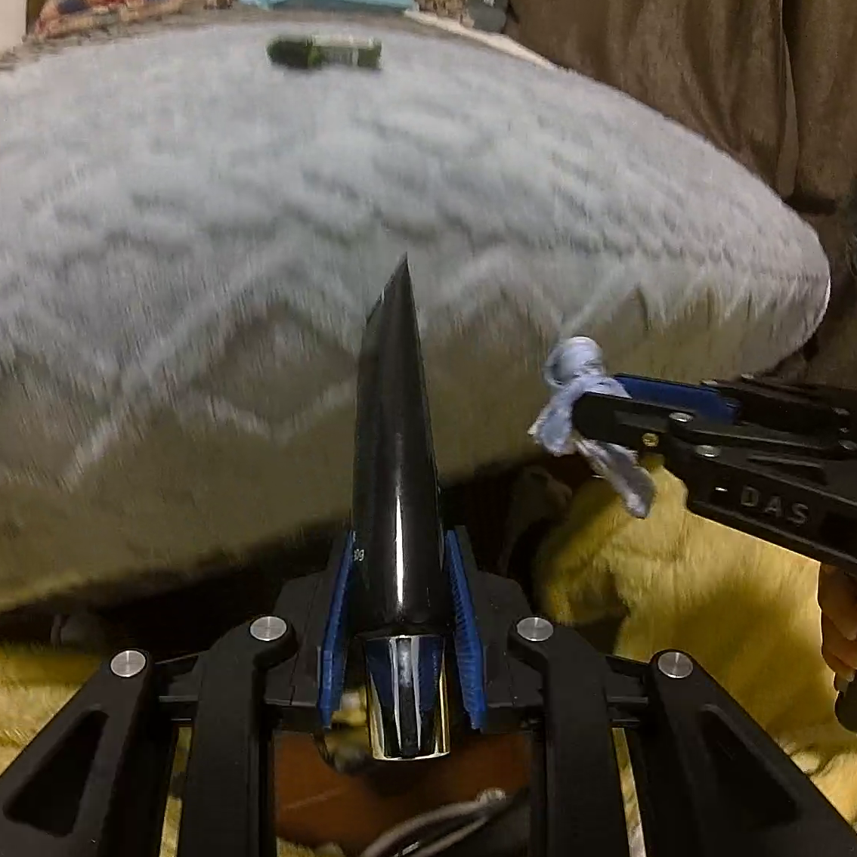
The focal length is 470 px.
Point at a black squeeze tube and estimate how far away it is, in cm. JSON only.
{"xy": [394, 452], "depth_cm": 11.6}
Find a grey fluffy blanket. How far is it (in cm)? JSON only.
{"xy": [175, 239], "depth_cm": 13.8}
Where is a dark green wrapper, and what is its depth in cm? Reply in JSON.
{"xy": [325, 53], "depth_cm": 29.0}
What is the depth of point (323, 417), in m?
0.187
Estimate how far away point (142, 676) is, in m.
0.060
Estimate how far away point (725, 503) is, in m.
0.098
